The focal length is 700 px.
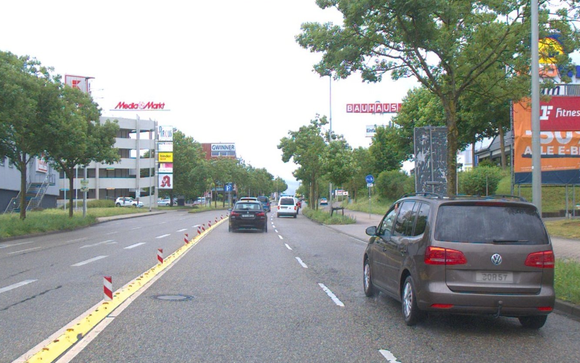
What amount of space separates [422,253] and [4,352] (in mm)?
4869

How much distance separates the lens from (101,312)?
9.00m

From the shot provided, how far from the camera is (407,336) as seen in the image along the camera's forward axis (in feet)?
26.8

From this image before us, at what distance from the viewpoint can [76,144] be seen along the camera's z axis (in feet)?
120

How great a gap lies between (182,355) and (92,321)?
1844mm

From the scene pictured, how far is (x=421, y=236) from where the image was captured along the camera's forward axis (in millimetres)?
8959

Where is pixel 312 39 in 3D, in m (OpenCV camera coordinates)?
(0.64, -3.93, 20.53)

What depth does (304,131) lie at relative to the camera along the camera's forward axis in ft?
247

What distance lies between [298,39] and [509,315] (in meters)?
14.1

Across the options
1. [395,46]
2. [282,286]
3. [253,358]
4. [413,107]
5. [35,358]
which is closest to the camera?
[35,358]

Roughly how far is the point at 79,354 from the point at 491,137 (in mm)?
54677

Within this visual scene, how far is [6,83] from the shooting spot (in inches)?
1137

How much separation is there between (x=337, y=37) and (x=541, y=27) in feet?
16.6

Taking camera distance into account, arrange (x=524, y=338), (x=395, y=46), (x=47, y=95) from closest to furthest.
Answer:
(x=524, y=338) < (x=395, y=46) < (x=47, y=95)

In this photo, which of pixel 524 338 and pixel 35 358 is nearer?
pixel 35 358

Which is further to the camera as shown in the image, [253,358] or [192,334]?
[192,334]

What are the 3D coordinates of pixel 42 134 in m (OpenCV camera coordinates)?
(-13.29, -2.41, 36.99)

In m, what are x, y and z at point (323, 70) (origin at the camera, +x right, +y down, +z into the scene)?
(0.94, -3.02, 20.19)

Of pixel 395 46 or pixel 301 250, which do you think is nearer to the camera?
pixel 395 46

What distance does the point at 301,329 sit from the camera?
8.39 m

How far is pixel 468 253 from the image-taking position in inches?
307

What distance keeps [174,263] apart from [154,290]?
5221 millimetres

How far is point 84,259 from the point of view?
1844cm
